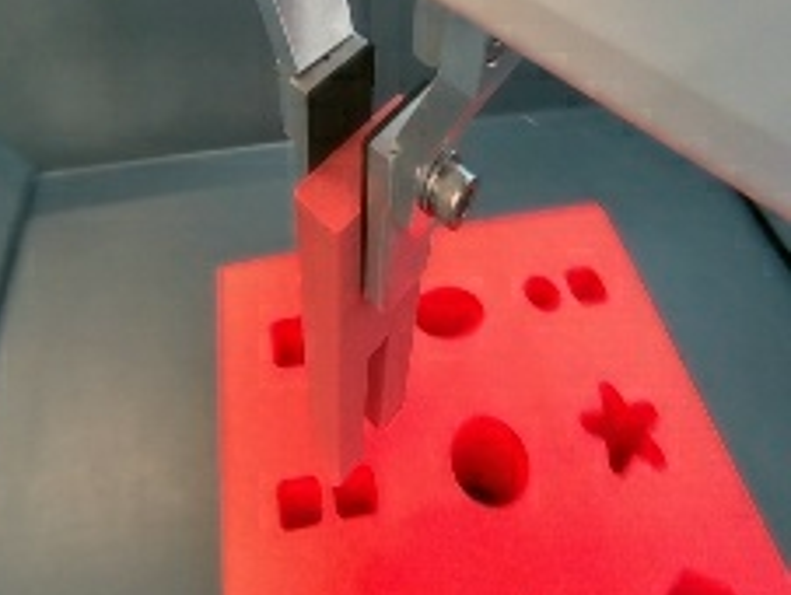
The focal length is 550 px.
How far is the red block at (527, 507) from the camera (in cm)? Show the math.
Actual span ~ 22.8 cm
Edge pixels: (225, 507), (754, 507)
Span in pixels = 754 - 225 = 529 px
Depth = focal length * actual span / span in pixels = 550 * 22.8 / 529 = 23.7 cm
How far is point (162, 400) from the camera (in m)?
0.327
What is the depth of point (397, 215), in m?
0.125
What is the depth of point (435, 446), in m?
0.251
